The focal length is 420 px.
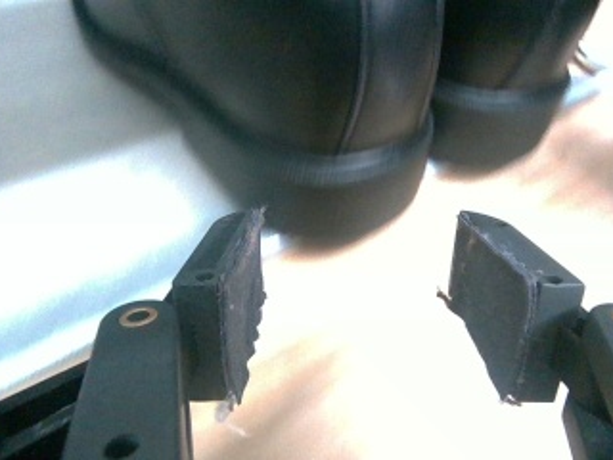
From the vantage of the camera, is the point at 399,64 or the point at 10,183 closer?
the point at 399,64

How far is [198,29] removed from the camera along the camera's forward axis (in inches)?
5.37

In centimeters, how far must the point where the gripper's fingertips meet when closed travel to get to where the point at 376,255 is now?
5.8

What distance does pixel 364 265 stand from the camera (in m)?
0.17

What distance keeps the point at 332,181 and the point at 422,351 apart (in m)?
0.07

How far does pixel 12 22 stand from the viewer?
9.06 inches

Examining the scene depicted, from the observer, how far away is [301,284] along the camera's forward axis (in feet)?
0.52

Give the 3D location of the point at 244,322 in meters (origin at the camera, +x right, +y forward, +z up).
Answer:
(-0.013, 0.088, -0.020)

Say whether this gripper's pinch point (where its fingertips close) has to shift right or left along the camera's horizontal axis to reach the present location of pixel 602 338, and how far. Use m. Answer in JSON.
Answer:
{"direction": "right", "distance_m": 0.033}

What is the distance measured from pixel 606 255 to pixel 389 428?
12.7 centimetres

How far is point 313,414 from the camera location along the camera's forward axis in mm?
134

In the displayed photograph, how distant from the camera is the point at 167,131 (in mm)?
195

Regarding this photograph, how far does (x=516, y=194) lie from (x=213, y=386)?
171 mm

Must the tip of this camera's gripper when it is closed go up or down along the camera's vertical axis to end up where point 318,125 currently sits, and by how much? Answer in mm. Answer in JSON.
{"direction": "up", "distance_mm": 41}

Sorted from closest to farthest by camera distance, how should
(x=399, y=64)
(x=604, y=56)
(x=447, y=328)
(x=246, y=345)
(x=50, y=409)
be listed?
1. (x=50, y=409)
2. (x=246, y=345)
3. (x=399, y=64)
4. (x=447, y=328)
5. (x=604, y=56)

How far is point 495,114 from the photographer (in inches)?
6.95

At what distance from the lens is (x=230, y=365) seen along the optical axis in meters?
0.08

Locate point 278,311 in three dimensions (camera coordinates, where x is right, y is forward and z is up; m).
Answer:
(-0.010, 0.152, -0.030)

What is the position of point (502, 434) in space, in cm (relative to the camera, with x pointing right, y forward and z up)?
(6.5, 13.5, -6.8)

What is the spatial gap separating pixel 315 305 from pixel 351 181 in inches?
1.89

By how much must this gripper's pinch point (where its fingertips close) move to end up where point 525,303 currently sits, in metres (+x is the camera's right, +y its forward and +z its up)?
(0.026, -0.038, -0.007)

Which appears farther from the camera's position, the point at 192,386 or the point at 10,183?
the point at 10,183

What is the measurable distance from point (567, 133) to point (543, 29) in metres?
0.09

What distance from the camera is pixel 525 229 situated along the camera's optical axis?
0.18 m

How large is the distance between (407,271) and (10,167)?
170 mm

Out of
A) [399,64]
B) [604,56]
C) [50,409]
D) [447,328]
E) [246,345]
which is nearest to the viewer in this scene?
[50,409]

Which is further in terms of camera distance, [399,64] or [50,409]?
[399,64]
